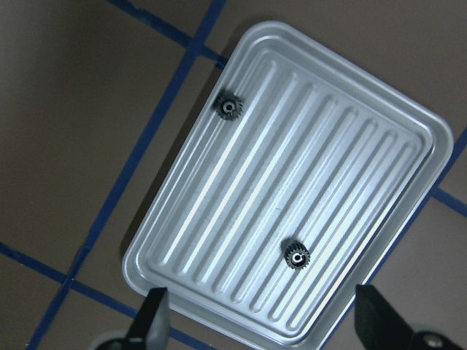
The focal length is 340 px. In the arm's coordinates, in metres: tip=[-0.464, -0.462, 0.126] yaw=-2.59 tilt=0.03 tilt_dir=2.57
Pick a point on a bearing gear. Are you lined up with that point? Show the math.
Bearing gear: at (297, 254)
Going straight down, the gripper lands at: (246, 217)
Error right in the picture ≈ 0.044 m
Error up in the picture ≈ -0.033 m
Picture right, in the arm's axes = (cos(yaw), sin(yaw)) = (cos(-2.59), sin(-2.59)) = (-0.852, -0.524)
Picture up, in the arm's axes = (-sin(yaw), cos(yaw)) = (0.524, -0.852)
Move = error right × picture right + error up × picture up = 0.044 × (-0.852, -0.524) + (-0.033) × (0.524, -0.852) = (-0.055, 0.005) m
New position = tip + move = (-0.464, -0.462) + (-0.055, 0.005) = (-0.519, -0.457) m
Length of the move = √((-0.055)² + 0.005²) = 0.055 m
Lined up (within 0.02 m)? 0.055 ≥ 0.02, so no
